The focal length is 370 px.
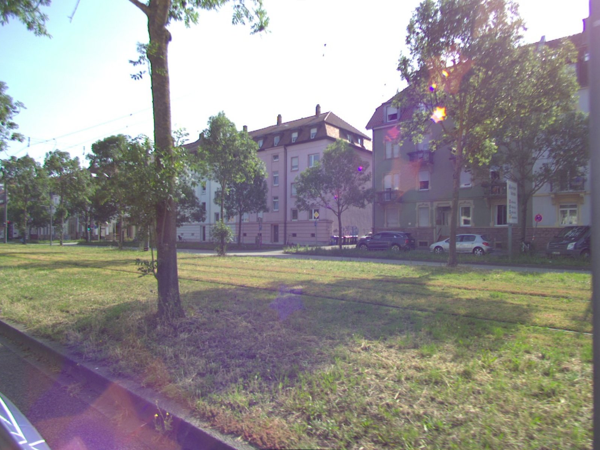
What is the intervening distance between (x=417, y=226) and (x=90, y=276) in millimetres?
30001

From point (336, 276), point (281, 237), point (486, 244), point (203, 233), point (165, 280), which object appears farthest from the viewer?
point (203, 233)

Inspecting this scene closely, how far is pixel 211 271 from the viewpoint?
1289cm

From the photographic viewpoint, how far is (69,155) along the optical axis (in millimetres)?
38866

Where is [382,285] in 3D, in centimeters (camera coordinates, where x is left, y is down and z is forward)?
(-203, 145, 919)

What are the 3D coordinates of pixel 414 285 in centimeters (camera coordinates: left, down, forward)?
(-282, 145, 915)

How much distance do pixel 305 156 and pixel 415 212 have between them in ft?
50.1

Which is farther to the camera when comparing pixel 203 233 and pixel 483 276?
pixel 203 233

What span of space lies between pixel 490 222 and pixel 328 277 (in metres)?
25.7

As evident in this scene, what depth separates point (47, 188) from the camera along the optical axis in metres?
46.5

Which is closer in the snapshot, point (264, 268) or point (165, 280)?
point (165, 280)

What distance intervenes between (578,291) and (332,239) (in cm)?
3444

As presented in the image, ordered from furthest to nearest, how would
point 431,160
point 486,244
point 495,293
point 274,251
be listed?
1. point 274,251
2. point 431,160
3. point 486,244
4. point 495,293

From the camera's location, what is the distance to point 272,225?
47429 mm

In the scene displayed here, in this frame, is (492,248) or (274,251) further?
(274,251)

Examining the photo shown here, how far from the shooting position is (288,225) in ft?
152

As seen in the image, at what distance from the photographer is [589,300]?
711cm

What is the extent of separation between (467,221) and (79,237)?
75.0m

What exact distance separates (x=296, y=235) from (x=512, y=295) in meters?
37.9

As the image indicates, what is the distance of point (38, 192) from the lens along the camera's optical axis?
45338mm

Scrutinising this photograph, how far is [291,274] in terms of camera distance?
1184cm

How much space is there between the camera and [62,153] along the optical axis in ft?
126

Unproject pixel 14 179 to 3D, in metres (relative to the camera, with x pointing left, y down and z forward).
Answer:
(35.48, -5.51, 46.81)
